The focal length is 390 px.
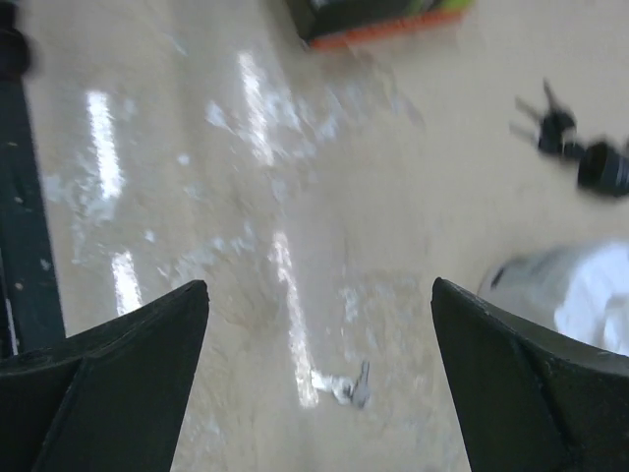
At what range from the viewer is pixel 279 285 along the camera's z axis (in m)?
0.33

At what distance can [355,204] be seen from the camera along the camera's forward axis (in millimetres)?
355

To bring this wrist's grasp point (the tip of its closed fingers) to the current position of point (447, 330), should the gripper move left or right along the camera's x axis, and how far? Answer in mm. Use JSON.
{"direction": "right", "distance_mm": 44}

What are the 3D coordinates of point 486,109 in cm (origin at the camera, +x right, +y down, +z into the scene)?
(17.2, -13.8, 40.1)

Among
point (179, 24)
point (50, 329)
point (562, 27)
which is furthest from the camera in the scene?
point (562, 27)

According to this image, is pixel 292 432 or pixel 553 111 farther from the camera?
pixel 553 111

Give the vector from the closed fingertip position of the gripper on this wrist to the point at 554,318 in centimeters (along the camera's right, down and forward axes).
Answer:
(16.5, 3.6, 12.0)

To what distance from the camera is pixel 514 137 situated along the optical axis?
0.41 metres

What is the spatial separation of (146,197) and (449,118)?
295mm

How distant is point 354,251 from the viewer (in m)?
0.35

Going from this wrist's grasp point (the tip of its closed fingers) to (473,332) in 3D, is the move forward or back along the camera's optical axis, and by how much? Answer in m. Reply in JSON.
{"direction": "back", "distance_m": 0.042}

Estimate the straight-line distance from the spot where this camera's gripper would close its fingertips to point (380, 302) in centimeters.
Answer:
21.2

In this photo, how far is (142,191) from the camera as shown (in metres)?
0.31

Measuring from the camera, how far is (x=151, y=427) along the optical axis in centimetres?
10.0

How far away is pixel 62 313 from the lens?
0.956ft

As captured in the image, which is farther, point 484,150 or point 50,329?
point 484,150

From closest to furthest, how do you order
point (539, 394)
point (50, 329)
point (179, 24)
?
point (539, 394), point (50, 329), point (179, 24)

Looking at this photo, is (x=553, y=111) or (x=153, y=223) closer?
(x=153, y=223)

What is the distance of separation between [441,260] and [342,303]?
10.7 cm

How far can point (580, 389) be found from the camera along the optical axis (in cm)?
6.3

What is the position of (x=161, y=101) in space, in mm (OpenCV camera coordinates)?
(-136, -118, 324)

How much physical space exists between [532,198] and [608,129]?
0.14 m

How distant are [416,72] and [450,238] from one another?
6.69 inches

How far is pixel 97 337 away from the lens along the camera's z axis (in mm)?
88

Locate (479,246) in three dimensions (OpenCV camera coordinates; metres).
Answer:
(0.155, 0.004, 0.382)

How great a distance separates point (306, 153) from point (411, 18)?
16.1 centimetres

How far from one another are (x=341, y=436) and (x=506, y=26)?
453 millimetres
